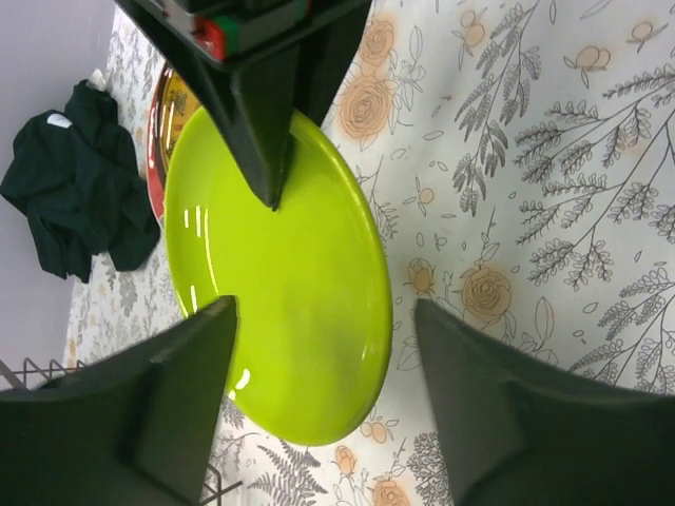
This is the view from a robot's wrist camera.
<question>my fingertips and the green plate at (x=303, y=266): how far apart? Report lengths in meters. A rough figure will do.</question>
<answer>0.03 m in a straight line.</answer>
